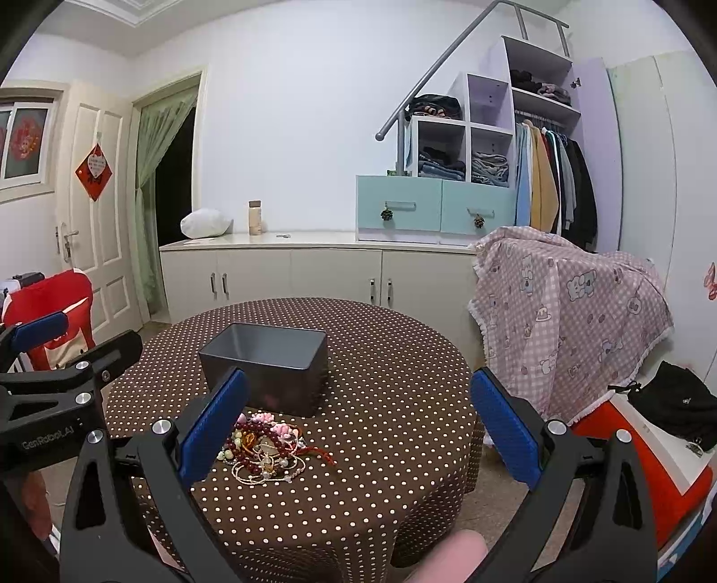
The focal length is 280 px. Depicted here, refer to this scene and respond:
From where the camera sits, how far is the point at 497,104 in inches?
41.89

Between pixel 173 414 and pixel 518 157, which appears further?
pixel 518 157

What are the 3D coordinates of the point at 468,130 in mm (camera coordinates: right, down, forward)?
(493, -723, 1017)

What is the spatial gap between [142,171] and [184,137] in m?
0.464

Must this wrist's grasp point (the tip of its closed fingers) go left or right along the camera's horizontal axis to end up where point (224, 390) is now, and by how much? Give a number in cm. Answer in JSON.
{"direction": "left", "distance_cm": 4.9}

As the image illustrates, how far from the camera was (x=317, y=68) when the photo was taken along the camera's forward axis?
1.245 m

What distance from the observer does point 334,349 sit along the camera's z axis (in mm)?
437

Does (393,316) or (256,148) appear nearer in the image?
(393,316)

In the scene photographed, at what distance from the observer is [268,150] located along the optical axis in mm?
1427

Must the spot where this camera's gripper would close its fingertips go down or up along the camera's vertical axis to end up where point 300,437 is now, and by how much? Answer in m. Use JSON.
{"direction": "down", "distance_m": 0.108}

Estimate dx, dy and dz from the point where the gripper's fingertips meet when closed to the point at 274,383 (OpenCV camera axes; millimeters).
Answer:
(-90, 60, 146)

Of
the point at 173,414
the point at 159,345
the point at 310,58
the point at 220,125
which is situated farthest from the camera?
the point at 220,125

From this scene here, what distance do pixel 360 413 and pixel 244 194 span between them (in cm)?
158.5

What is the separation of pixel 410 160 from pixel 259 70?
3.965 ft

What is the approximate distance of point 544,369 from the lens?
0.640 meters

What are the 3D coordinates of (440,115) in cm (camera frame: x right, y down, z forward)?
(37.9, -81.1, 103.9)

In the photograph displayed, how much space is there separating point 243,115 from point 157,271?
1668 mm

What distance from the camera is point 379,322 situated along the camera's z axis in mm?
540

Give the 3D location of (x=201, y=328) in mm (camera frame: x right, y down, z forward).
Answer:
(-307, 72, 479)

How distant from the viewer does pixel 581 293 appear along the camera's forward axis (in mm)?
631

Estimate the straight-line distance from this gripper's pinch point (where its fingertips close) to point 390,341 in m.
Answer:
0.343

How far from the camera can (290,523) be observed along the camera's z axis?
158 millimetres

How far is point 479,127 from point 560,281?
814mm

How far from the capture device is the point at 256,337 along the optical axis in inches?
12.89

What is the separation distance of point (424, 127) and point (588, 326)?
3.529 ft

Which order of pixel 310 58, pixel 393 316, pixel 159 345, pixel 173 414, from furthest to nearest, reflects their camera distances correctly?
pixel 310 58, pixel 393 316, pixel 159 345, pixel 173 414

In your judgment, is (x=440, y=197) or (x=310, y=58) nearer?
(x=440, y=197)
